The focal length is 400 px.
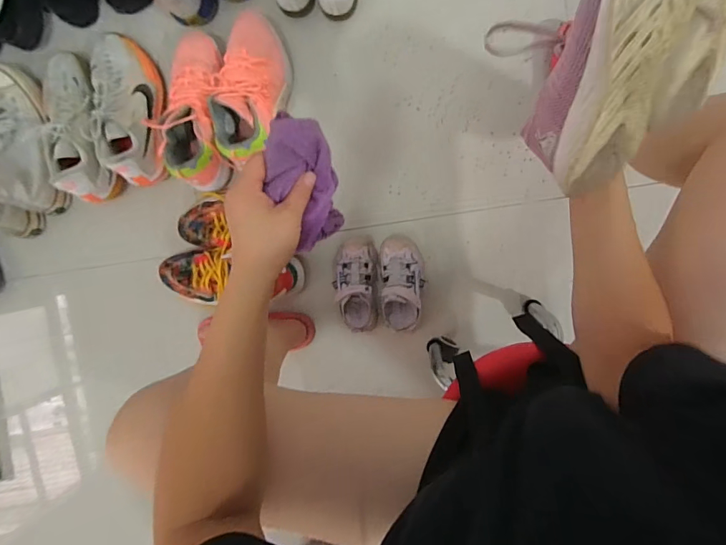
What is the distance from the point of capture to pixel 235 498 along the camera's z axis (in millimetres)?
385

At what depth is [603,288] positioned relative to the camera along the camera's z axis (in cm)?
38.3

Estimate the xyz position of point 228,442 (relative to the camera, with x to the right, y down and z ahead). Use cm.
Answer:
(-12.0, 15.5, 38.7)

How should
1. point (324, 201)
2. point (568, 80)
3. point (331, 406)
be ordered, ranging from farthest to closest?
point (331, 406) → point (324, 201) → point (568, 80)

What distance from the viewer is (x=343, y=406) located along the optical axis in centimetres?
49.9

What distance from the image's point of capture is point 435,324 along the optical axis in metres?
0.871

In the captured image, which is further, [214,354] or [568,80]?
[214,354]

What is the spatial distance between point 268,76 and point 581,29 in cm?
66.3

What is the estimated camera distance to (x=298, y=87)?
85.9cm

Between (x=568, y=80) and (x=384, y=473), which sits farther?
(x=384, y=473)

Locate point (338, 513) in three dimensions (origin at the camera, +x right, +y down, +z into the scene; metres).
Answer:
(-0.024, 0.261, 0.447)

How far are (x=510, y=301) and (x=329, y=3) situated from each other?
70.9cm

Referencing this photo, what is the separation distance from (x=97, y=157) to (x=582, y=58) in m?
0.903

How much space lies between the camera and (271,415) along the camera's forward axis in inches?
18.35

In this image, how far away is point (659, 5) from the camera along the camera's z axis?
270 millimetres

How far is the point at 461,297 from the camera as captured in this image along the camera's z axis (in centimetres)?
86.9

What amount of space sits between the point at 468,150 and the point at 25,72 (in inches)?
38.83

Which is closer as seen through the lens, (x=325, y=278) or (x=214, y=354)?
(x=214, y=354)

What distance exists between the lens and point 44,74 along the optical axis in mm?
969

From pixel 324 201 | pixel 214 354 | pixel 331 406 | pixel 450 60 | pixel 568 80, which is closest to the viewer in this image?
pixel 568 80

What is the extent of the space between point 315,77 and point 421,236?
401 mm

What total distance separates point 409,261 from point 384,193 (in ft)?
0.524

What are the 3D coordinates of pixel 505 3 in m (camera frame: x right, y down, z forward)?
(0.293, -0.544, 0.785)
